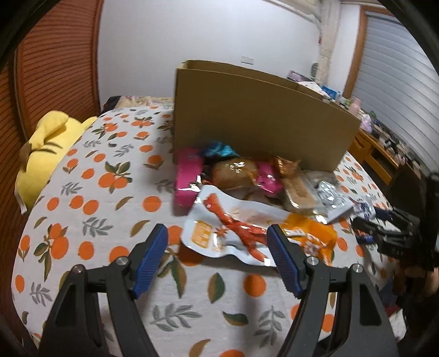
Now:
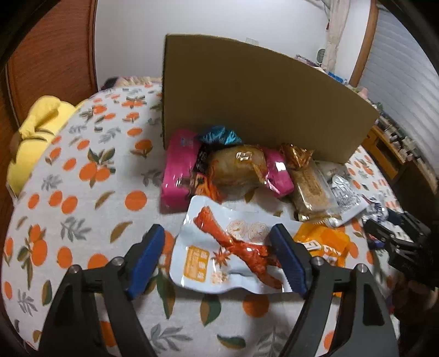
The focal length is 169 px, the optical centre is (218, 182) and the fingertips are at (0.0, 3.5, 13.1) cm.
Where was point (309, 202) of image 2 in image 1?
[296, 202]
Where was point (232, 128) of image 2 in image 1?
[227, 143]
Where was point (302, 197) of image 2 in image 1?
[289, 199]
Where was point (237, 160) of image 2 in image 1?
[234, 168]
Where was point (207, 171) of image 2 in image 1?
[211, 178]
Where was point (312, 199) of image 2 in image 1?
[299, 201]
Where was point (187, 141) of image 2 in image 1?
[193, 156]
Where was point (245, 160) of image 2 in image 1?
[241, 168]
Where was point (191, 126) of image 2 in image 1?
[196, 143]
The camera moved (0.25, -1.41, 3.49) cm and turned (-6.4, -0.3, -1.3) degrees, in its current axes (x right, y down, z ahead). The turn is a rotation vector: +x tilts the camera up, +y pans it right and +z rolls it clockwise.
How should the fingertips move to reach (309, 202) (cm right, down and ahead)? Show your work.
Match in image 1: (296, 202)
Lens distortion: significant, but it mostly cancels in the depth
Corrected for the turn = (296, 202) rotated by (6.4, 0.3, 1.3) degrees = (296, 185)
Shift in y = 185 - 202 = -17 px
Pixels from centre = 185 - 182 = 3 px
Depth = (focal length · move down - pixels from centre · move ahead) / shift = (169 · (-1.41) - 3 · 3.49) / (-17) = (-238.29 - 10.47) / (-17) = -248.76 / (-17) = 14.6 cm
Right of the camera ≈ 8.8 cm
Down from the camera ≈ 1.9 cm
From the fingertips = (right, down, depth) - fingertips = (8.8, 1.9, 14.6) - (0.0, 3.5, 13.1) = (8.8, -1.6, 1.5) cm
Is that point where the fingertips would close? no
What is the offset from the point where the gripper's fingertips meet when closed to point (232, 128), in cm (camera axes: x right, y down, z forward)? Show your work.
Match in image 1: (227, 143)
Lens distortion: small
Corrected for the turn = (227, 143) rotated by (6.4, 0.3, 1.3) degrees = (229, 123)
Shift in y = 123 - 128 = -5 px, too small to triangulate
Estimated depth ≈ 17.0 cm
Right of the camera ≈ 1.4 cm
Down from the camera ≈ -5.6 cm
From the fingertips = (right, down, depth) - fingertips = (1.4, -5.6, 17.0) - (0.0, 3.5, 13.1) = (1.4, -9.1, 3.9) cm
Is that point where the fingertips would close? no
